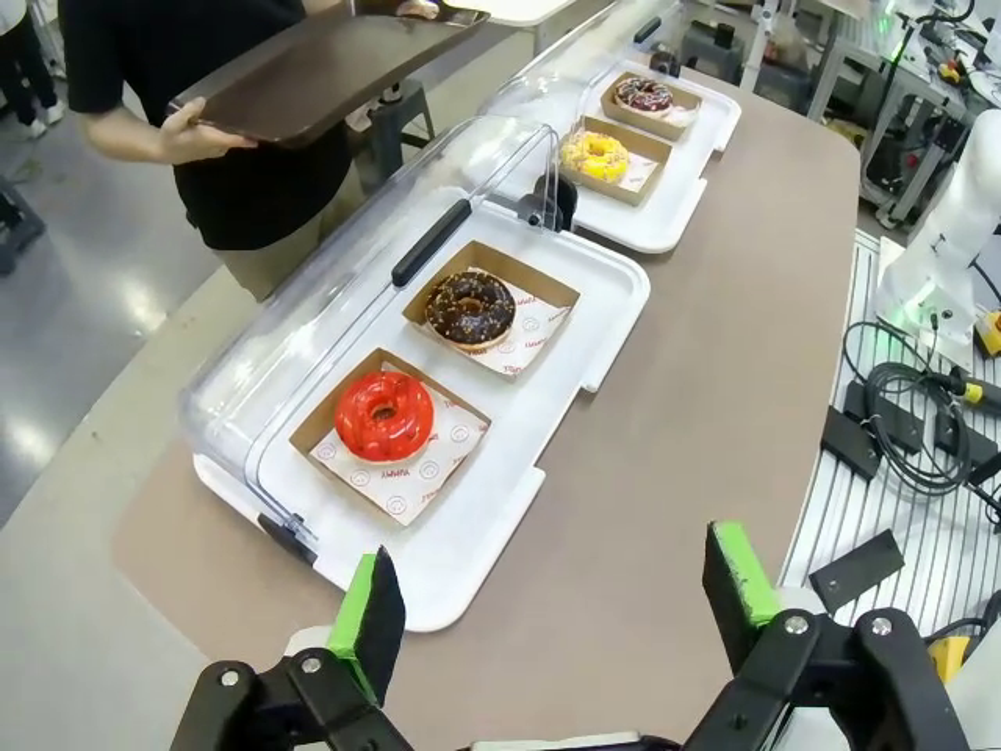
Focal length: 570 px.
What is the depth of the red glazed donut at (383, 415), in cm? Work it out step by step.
Real size: about 8.9 cm
Edges: (335, 416), (432, 416)
Size in pixels = 432 - 335 = 97 px
Depth = focal length * real size / size in pixels = 570 * 8.9 / 97 = 52.3 cm
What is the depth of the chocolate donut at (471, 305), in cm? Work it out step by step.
Real size: about 9.1 cm
Edges: (437, 286), (507, 332)
Size in pixels = sqrt((507 - 437)^2 + (332 - 286)^2) = 84 px
Depth = focal length * real size / size in pixels = 570 * 9.1 / 84 = 61.8 cm
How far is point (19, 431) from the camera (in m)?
1.47
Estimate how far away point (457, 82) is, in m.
2.34
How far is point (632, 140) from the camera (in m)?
0.75
